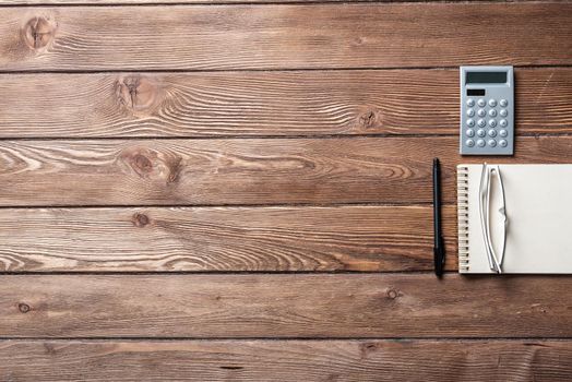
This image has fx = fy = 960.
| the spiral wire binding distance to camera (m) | 1.2 |
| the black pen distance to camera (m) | 1.2 |
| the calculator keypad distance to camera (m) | 1.2 |
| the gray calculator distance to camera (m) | 1.2 |
